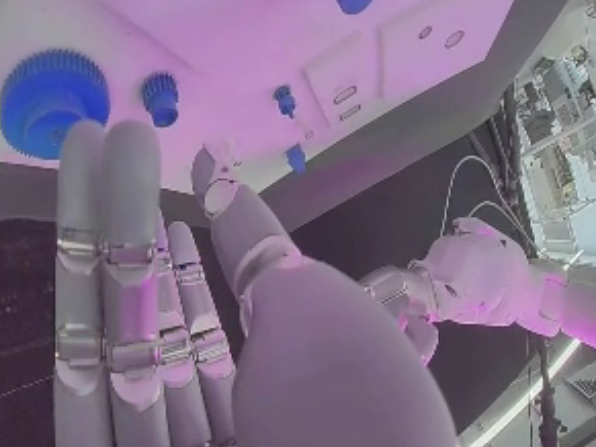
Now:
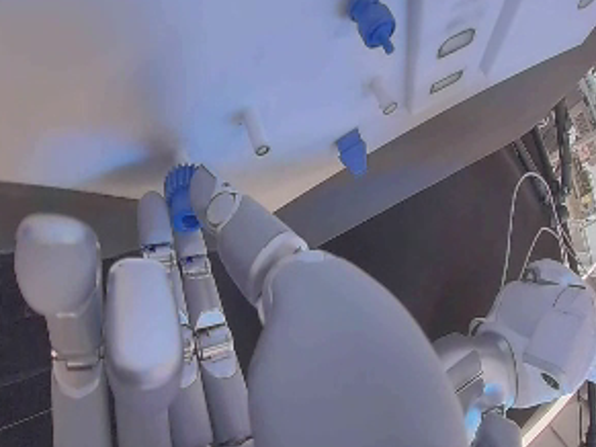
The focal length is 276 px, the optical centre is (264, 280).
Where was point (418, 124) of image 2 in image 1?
[345, 137]
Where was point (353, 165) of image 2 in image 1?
[298, 168]
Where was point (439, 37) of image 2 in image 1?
[331, 96]
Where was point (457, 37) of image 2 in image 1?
[345, 92]
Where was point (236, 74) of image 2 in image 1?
[221, 129]
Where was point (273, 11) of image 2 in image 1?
[236, 104]
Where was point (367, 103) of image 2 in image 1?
[299, 131]
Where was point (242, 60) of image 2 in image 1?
[223, 123]
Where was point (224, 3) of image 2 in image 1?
[215, 105]
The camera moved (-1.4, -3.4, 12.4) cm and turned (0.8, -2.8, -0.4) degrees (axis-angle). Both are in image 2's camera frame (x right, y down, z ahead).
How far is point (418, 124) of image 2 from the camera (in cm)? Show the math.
In image 1: (345, 137)
Lens distortion: too large to triangulate
Depth by eye ≈ 21.2 cm
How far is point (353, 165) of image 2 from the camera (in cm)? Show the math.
In image 1: (298, 168)
Lens distortion: too large to triangulate
Depth by eye ≈ 18.6 cm
